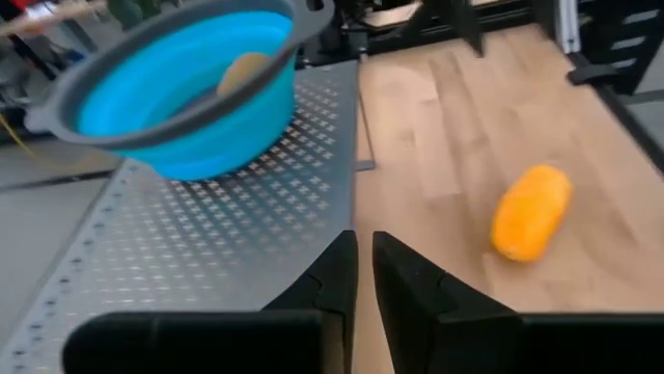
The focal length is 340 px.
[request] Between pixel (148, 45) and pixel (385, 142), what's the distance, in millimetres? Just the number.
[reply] 304
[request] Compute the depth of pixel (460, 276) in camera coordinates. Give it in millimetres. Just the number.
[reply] 329
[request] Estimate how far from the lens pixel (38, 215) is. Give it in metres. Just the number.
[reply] 1.984
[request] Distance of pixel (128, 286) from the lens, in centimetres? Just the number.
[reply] 21.6
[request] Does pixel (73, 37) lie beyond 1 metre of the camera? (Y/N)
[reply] Y.
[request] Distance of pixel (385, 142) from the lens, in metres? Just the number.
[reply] 0.477
